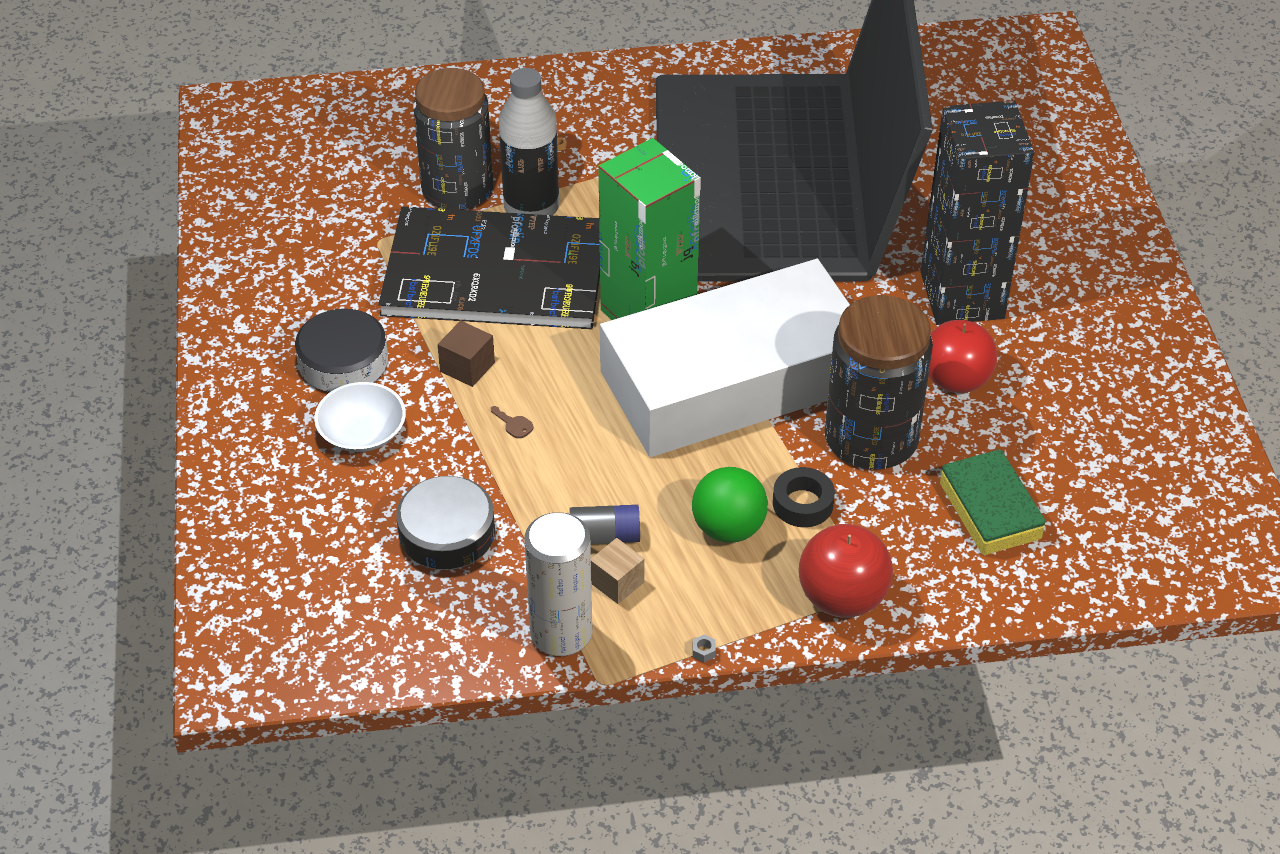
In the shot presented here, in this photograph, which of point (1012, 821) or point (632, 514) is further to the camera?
point (1012, 821)

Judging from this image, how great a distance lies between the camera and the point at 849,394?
6.292ft

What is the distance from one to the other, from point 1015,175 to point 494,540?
573 mm

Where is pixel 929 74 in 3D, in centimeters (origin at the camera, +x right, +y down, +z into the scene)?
(31.4, -38.2, 236.2)

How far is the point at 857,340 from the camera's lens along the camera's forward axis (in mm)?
1888

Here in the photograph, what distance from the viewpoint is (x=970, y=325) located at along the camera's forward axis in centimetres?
201.9

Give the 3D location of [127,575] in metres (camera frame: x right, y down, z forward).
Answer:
(-0.669, 0.194, 2.847)

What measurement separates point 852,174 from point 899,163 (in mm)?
167

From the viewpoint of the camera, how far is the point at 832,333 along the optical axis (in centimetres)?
200.6

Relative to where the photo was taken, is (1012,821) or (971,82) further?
(1012,821)

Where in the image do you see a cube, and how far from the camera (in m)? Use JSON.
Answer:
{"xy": [466, 353], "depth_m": 2.027}

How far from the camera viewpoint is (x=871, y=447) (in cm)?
195.4

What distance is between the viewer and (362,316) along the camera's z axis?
206.4 cm

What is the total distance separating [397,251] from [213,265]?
184 mm

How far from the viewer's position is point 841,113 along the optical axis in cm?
229.6

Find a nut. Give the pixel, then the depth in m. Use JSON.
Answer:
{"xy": [707, 643], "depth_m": 1.845}

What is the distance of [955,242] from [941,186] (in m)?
0.054

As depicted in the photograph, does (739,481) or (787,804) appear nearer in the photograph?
(739,481)

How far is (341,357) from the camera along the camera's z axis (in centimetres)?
202.8
